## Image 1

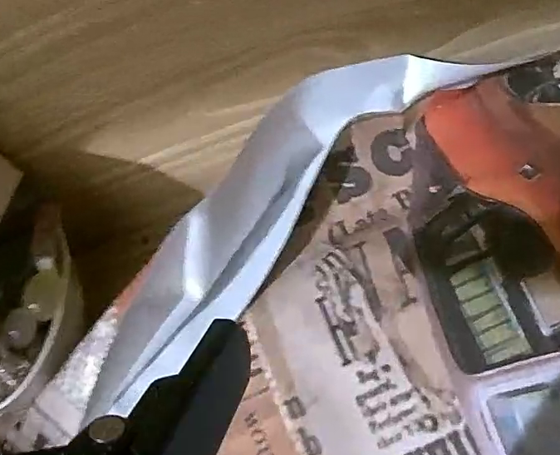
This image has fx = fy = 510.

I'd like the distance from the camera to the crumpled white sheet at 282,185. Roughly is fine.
It's about 21 centimetres away.
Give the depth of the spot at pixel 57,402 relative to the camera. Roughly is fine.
Close to 18 centimetres.
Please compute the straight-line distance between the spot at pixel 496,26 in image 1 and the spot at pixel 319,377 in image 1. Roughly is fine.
Around 17 centimetres.
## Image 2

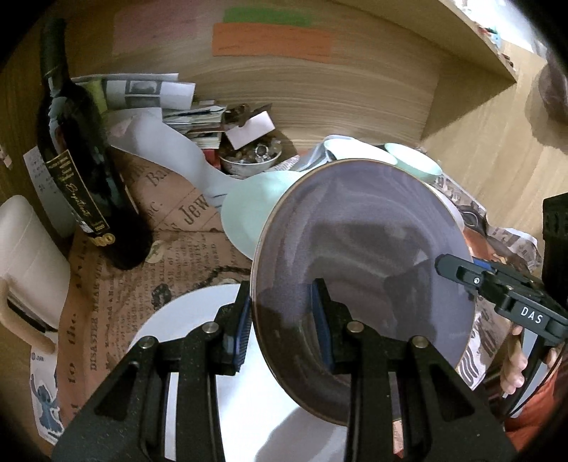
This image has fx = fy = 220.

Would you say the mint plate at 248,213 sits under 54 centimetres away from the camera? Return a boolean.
True
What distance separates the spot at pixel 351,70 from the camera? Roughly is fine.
The spot at pixel 351,70 sits about 31 centimetres away.
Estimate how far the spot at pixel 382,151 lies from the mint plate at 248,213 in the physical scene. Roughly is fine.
About 30 centimetres, straight-line.
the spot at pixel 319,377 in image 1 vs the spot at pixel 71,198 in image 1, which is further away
The more distant is the spot at pixel 71,198 in image 1.
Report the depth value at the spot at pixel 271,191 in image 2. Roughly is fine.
Looks like 31 centimetres.
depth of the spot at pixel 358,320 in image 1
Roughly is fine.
The spot at pixel 358,320 in image 1 sits about 19 centimetres away.
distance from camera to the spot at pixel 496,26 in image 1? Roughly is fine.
The spot at pixel 496,26 in image 1 sits about 20 centimetres away.
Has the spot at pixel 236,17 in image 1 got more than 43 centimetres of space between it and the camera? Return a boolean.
False
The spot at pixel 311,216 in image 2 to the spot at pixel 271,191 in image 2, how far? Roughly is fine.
I'd say 18 centimetres.
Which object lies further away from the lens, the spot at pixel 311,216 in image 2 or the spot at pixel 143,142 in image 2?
That's the spot at pixel 143,142 in image 2.
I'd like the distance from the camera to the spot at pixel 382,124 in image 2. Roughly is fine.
Estimated at 41 centimetres.
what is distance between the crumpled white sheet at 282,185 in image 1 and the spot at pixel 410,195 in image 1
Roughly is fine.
6 centimetres or so.
